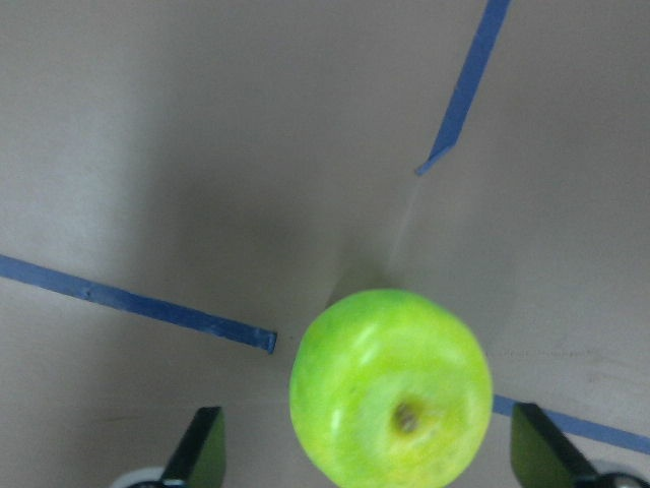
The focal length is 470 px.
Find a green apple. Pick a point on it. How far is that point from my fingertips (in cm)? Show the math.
Where the fingertips would meet: at (364, 415), depth ≈ 16.0 cm
Green apple: at (391, 381), depth ≈ 17.5 cm
Forward = object depth - fingertip depth = 17.5 - 16.0 = 1.5 cm
Right of the fingertips ≈ 1.1 cm
Down from the fingertips ≈ -0.7 cm
Total distance = sqrt(forward^2 + right^2 + down^2) = sqrt(1.5^2 + 1.1^2 + (-0.7)^2) = 2.0 cm
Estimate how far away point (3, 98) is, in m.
0.20
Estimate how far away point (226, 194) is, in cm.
21.6
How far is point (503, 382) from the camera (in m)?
0.25
